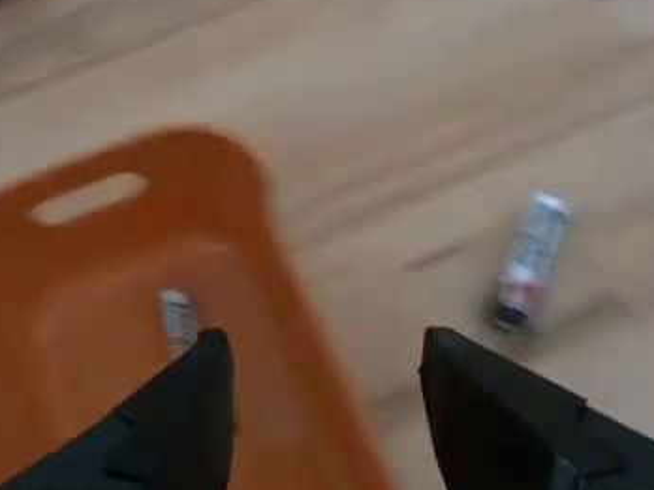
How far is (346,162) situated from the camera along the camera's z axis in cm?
23.9

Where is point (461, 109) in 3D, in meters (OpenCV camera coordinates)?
(0.052, -0.054, 0.249)

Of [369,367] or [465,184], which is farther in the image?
[465,184]

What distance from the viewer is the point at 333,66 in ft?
0.834

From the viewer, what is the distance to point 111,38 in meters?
0.256

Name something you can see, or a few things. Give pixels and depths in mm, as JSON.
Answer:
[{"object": "small silvery cylindrical battery", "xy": [175, 318], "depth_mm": 211}]

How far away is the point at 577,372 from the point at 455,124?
0.334ft

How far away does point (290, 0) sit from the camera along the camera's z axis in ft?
0.872

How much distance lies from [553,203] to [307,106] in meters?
0.100

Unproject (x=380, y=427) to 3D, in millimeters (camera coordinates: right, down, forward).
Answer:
(17, 61, 204)

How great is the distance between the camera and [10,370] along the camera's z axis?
189mm

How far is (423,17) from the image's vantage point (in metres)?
0.265

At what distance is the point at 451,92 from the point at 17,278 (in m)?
0.179

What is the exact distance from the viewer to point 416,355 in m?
0.213

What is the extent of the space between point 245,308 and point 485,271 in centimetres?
8.7

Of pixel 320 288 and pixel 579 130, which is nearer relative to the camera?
pixel 320 288

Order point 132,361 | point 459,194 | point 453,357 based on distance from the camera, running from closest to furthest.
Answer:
1. point 453,357
2. point 132,361
3. point 459,194

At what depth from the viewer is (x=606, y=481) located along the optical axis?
60 mm
